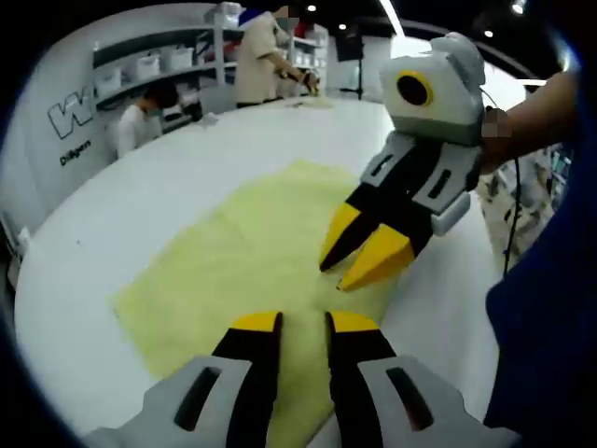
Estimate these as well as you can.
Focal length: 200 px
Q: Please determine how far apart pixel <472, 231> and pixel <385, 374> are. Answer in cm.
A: 28.9 cm.
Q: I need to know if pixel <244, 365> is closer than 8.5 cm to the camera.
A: Yes.
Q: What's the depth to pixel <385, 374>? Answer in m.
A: 0.050 m.
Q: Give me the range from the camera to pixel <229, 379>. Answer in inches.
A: 1.9 in.
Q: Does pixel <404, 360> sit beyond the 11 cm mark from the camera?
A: No.
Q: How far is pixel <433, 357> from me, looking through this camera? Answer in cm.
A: 10.7 cm.
